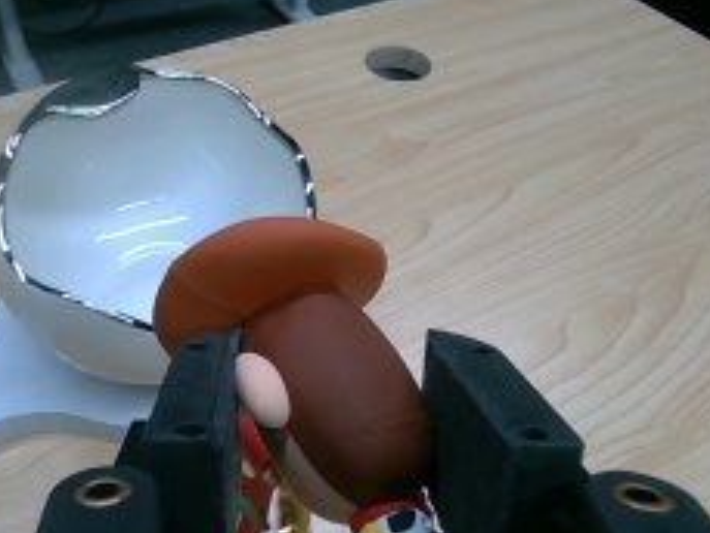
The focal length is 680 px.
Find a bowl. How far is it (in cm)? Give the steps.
Pixel: (150, 159)
Opposite edges: (22, 324), (239, 90)
Span in pixels = sqrt((239 - 22)**2 + (324 - 90)**2) = 319 px
Actual span ~ 13.5 cm
Distance = focal length * actual span / span in pixels = 680 * 13.5 / 319 = 28.8 cm
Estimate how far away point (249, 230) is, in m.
0.110
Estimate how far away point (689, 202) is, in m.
0.413
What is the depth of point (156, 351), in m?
0.243
